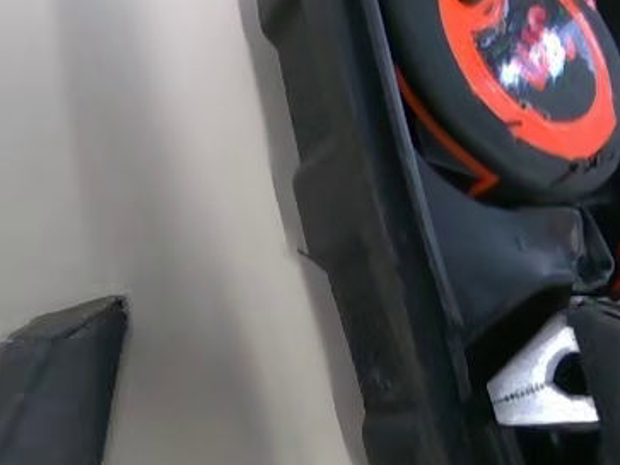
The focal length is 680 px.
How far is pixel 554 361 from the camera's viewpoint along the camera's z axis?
0.104 meters

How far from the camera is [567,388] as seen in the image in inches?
4.09

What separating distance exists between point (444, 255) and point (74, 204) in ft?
0.191

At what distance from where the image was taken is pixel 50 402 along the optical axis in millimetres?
71

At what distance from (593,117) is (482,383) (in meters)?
0.057

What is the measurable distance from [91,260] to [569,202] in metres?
0.084

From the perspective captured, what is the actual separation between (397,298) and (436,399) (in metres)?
0.015

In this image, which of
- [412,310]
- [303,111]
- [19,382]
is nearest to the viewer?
[19,382]

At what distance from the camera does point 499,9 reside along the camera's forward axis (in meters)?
0.124

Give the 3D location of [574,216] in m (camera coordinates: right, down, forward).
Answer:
(0.048, -0.003, 0.123)

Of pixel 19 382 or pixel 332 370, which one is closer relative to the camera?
pixel 19 382

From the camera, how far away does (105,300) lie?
89 millimetres

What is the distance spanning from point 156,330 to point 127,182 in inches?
0.98

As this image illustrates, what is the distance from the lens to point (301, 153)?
0.121m

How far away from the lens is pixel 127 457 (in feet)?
0.312

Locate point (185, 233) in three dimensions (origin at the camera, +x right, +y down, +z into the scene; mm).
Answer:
(-21, 0, 112)

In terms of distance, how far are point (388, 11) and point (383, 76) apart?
1.6cm

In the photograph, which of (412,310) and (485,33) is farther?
(485,33)

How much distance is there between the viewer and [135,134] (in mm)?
114

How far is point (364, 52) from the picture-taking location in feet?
0.343

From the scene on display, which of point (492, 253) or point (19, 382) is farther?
point (492, 253)

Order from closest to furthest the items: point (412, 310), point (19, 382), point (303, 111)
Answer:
1. point (19, 382)
2. point (412, 310)
3. point (303, 111)

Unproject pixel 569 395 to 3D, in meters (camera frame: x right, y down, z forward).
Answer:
(0.040, 0.025, 0.103)
